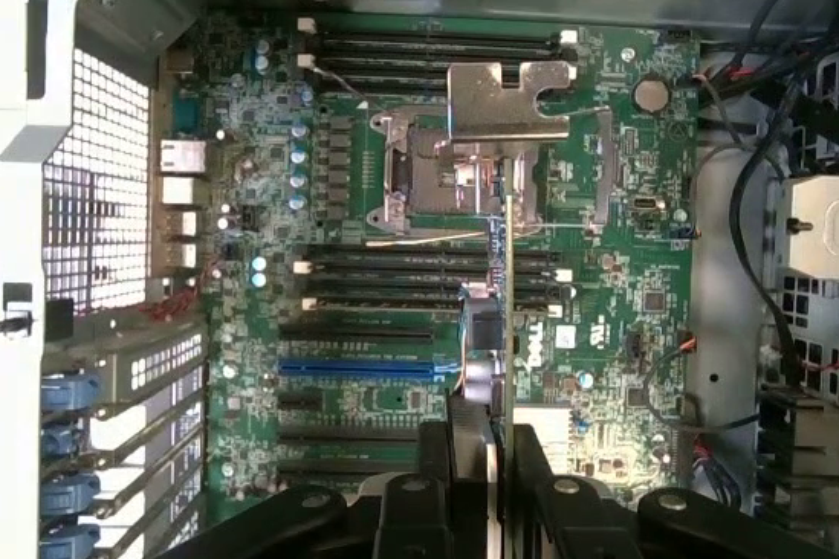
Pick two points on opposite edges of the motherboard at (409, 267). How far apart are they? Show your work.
Actual span: about 28.6 cm
Edge pixels: (199, 267), (689, 267)
Span in the image = 689 - 199 = 490 px
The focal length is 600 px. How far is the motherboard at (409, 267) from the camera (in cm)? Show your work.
Depth = focal length * actual span / span in the image = 600 * 28.6 / 490 = 35.0 cm
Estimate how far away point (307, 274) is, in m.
0.34
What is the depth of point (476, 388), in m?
0.14
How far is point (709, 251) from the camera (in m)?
0.36
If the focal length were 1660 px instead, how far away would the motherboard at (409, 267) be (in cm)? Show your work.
Depth = focal length * actual span / span in the image = 1660 * 28.6 / 490 = 96.9 cm
